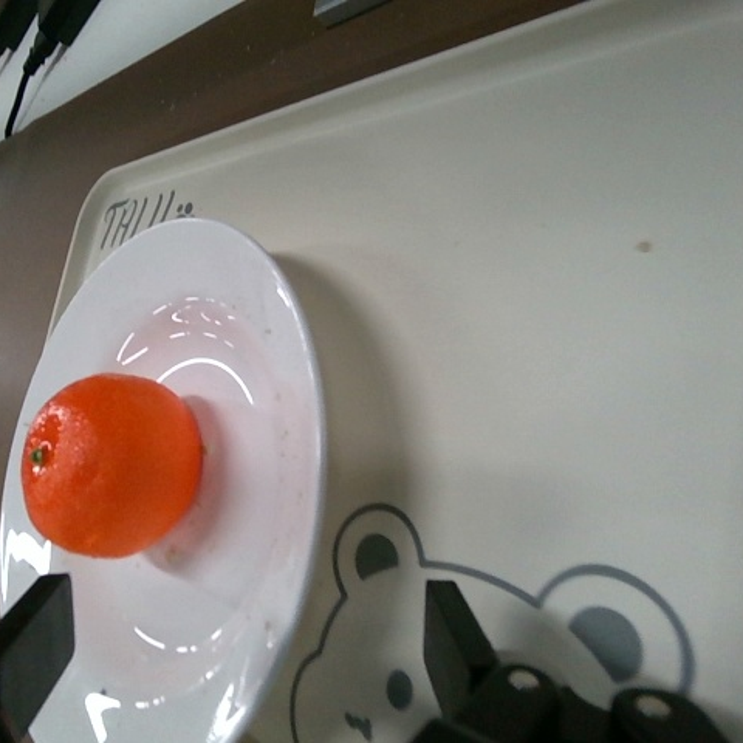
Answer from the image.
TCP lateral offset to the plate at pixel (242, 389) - 9 mm to the left
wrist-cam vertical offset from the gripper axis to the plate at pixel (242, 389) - 44 mm up
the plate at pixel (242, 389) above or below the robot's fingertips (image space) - above
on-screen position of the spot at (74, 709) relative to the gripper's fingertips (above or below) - below
